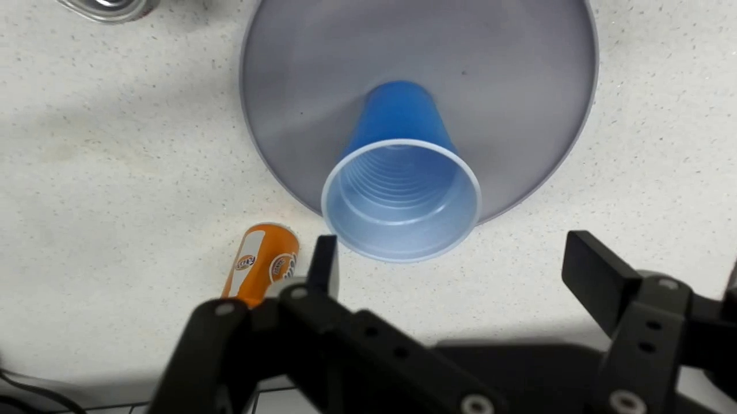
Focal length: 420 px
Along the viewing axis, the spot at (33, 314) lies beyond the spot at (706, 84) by 187 mm.
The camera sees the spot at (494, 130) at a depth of 344 mm.
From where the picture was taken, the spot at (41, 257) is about 450 mm away.
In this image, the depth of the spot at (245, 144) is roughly 362 mm.
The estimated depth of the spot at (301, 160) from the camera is 364 mm.
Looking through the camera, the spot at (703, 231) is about 413 mm away.
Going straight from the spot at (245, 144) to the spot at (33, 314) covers 384 mm.
